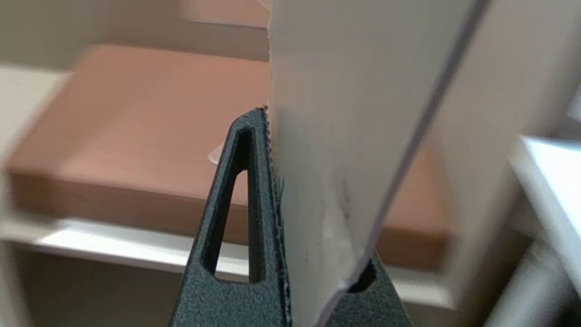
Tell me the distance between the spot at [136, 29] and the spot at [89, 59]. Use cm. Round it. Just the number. 13
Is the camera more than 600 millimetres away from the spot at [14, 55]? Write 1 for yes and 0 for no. 1
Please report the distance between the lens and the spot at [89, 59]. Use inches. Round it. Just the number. 39
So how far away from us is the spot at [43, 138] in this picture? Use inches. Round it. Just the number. 31
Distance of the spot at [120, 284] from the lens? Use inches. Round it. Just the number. 44
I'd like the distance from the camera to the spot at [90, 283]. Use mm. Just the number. 1106
